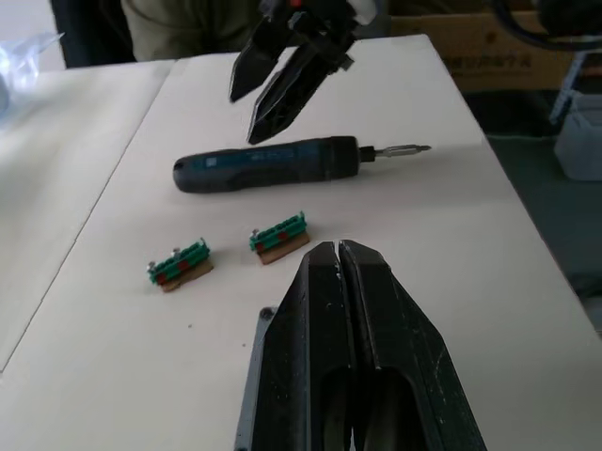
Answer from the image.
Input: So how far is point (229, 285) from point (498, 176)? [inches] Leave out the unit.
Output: 9.9
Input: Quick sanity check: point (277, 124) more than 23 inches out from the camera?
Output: no
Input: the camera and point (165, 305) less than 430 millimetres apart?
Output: yes
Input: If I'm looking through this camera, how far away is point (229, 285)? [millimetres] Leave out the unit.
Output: 281
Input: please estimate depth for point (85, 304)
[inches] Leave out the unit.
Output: 11.2
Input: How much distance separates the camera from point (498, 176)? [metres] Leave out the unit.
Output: 0.329
